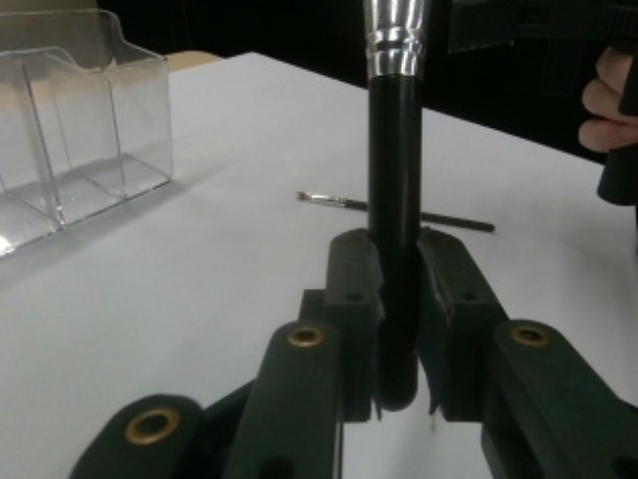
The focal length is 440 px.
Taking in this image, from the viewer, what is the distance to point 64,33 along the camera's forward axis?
268 mm

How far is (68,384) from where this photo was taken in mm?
186

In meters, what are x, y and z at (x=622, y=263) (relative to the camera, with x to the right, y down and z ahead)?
(0.227, 0.018, 0.313)

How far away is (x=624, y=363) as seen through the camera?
0.762 feet

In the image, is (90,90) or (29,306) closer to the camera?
(29,306)

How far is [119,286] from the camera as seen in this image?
232mm

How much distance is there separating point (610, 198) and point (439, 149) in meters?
0.213

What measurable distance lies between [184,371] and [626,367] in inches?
9.07

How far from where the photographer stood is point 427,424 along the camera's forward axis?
190 millimetres

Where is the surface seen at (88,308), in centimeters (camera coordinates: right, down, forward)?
(-11.0, 3.3, 21.9)

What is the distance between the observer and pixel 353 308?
0.216 feet

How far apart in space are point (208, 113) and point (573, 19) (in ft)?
1.041

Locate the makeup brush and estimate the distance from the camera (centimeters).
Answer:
(392, 198), 8.2 centimeters

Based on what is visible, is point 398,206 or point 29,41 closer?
point 398,206

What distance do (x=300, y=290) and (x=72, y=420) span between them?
119 millimetres

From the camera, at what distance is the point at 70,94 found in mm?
230

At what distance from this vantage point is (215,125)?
1.315 feet

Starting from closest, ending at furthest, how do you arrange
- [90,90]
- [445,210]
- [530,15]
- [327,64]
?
[530,15]
[90,90]
[445,210]
[327,64]
